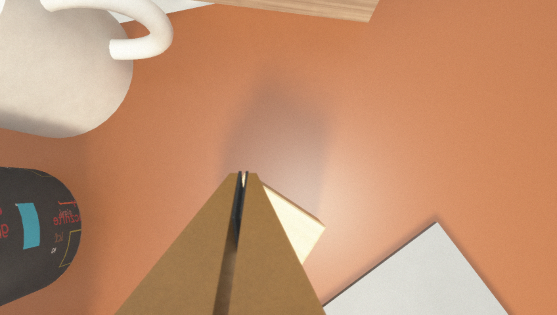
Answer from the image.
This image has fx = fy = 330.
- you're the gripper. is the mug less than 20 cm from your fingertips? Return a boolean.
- true
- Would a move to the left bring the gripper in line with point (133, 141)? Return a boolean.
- true
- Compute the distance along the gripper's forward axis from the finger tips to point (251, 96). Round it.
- Looks like 10 cm.
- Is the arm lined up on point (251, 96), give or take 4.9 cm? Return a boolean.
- true
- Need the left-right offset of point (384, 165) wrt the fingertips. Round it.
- Roughly 7 cm right.
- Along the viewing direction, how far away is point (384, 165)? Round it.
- Depth: 18 cm.
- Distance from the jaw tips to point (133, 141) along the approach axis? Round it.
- Point (133, 141): 8 cm.
